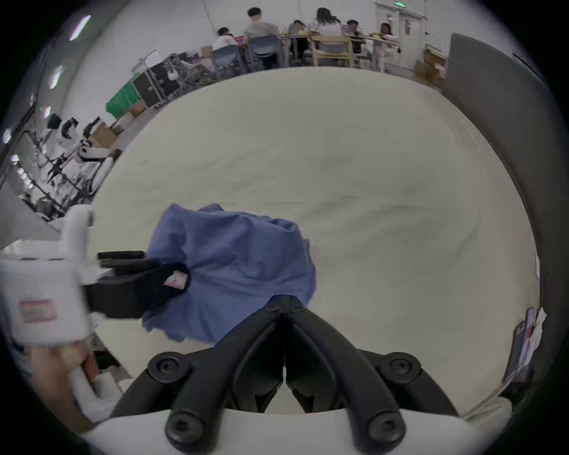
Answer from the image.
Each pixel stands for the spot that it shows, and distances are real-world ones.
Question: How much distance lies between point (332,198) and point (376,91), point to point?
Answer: 64.7 centimeters

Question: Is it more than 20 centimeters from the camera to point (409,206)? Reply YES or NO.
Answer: YES

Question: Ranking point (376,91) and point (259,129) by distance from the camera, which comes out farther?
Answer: point (376,91)

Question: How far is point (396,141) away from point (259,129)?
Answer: 36.0 centimeters

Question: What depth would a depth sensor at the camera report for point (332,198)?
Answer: 27.5 centimeters

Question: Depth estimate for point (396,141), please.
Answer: 32.3 centimeters

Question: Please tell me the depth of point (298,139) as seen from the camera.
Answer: 35.8 centimeters

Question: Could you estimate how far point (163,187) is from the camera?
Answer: 36.9 centimeters

